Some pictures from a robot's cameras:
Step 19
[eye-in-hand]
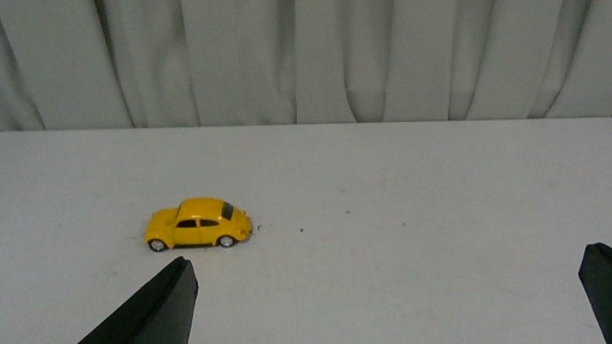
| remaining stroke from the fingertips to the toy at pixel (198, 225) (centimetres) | 28.8 |
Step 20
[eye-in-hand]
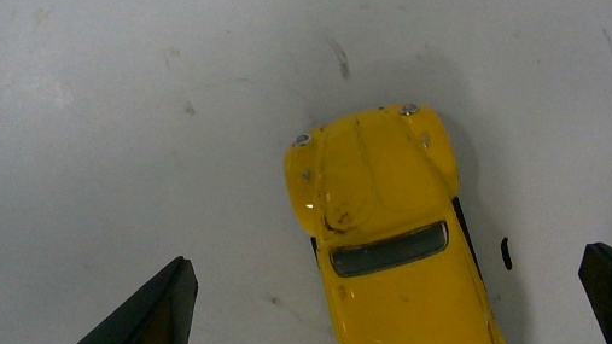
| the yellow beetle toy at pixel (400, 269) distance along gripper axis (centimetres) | 0.7 |
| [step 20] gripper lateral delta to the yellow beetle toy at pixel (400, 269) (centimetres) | 0.9 to the right |
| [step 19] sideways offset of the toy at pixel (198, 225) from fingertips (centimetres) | 13.4 to the left |
